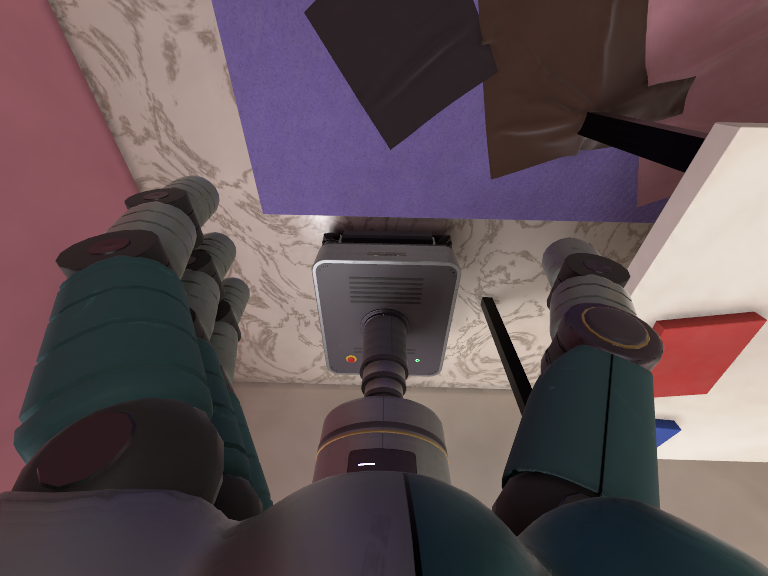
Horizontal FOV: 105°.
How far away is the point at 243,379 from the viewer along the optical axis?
190.2cm

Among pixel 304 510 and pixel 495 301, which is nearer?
pixel 304 510

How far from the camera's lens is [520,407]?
1020mm

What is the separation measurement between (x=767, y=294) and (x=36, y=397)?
891 millimetres

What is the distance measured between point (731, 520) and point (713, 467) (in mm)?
255

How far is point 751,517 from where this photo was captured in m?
1.368

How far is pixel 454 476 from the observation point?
1487 mm

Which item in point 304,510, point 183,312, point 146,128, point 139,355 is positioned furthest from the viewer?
point 146,128

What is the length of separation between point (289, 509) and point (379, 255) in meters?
1.020

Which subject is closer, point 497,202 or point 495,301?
point 497,202

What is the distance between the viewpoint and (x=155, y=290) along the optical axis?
0.284 feet

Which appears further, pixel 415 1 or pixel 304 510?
pixel 415 1

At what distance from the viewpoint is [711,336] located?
0.561 m

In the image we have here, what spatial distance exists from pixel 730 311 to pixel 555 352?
71.5 cm

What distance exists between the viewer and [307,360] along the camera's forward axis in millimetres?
1775

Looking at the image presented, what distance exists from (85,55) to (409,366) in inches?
61.84

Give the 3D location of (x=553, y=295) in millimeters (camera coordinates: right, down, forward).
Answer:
(93, 4, 162)

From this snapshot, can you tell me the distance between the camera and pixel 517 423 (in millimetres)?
1715

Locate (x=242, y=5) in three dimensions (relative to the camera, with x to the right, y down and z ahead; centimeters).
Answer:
(-31.4, -62.7, 65.7)

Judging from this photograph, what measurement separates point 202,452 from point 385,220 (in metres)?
1.216

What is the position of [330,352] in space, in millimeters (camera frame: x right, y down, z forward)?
(-237, 285, 1308)

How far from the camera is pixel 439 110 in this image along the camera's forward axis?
76.6 centimetres

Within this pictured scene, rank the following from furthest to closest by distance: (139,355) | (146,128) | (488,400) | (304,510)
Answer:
(488,400) > (146,128) > (139,355) > (304,510)
